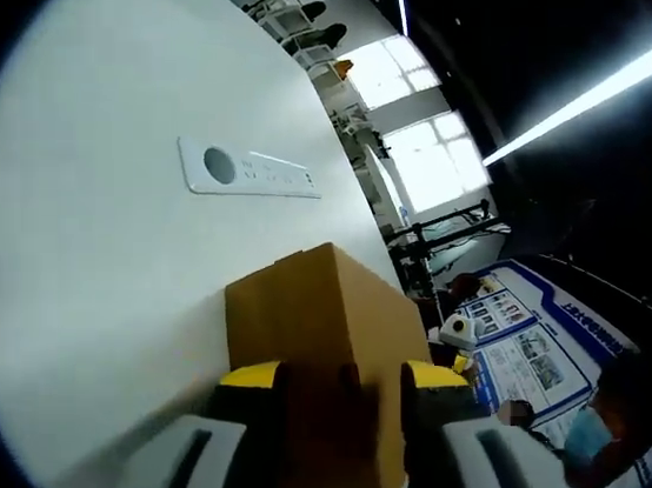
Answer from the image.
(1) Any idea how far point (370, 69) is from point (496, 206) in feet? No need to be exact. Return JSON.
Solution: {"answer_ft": 13}
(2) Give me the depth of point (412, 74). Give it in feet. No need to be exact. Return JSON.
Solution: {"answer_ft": 13}
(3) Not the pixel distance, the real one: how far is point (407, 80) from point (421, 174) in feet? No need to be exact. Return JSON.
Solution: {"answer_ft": 7}
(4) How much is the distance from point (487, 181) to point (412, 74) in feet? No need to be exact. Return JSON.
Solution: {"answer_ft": 9}
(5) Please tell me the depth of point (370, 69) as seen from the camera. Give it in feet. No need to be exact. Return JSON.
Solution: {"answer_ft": 14}
